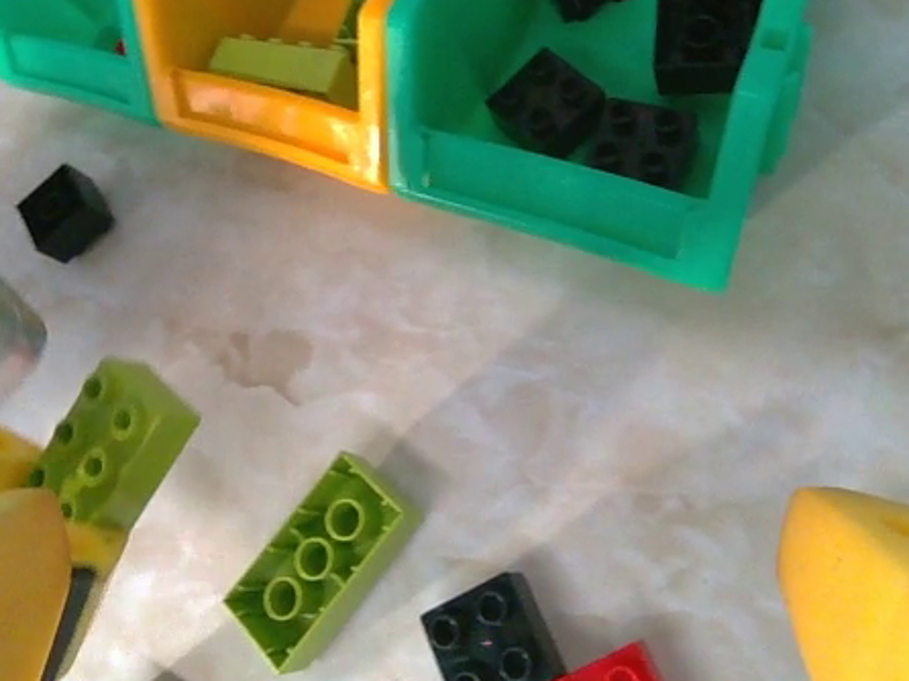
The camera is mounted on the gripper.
1. Is the orange bin near 268,121 closer to the image's right edge than to its left edge?
A. no
B. yes
A
2. Measured horizontally, which side edge of the photo is a longer distance from the orange bin near 268,121: left or right?
A. left
B. right
B
